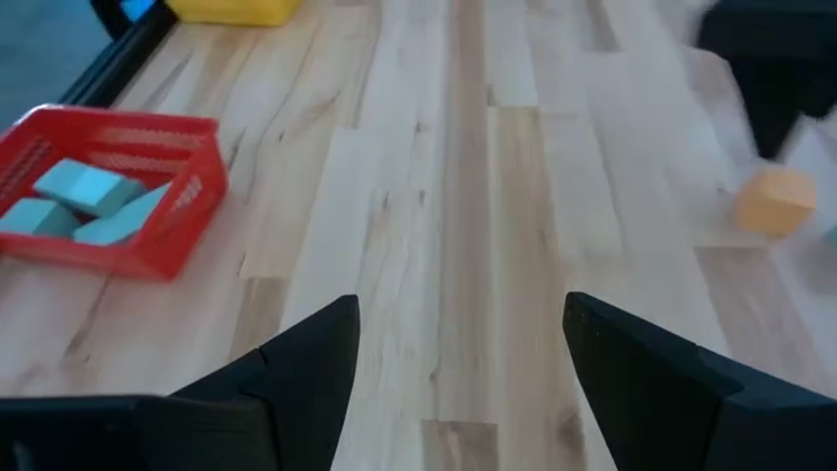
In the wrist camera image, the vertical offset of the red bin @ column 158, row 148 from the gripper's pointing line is 1.2 centimetres up.
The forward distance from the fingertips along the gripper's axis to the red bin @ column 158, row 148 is 22.3 centimetres.
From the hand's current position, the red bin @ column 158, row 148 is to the left.
